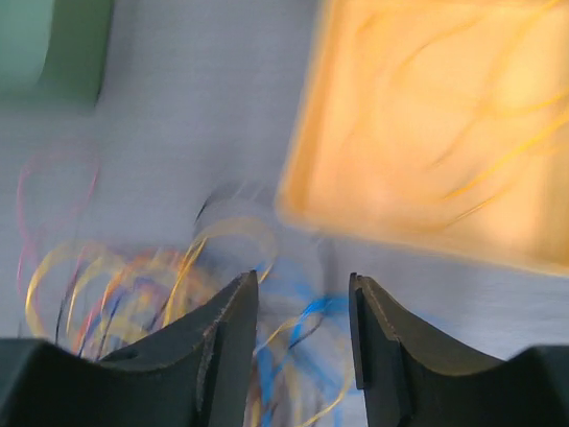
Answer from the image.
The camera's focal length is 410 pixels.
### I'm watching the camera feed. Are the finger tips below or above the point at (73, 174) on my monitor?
Below.

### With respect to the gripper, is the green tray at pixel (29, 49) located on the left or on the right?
Left.

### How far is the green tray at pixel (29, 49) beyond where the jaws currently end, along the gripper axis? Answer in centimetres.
28.6 cm.

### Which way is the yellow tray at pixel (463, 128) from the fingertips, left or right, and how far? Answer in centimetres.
10.9 cm right.

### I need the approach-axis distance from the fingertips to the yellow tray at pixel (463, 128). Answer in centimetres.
16.5 cm.

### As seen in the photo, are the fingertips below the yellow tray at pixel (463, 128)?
Yes.

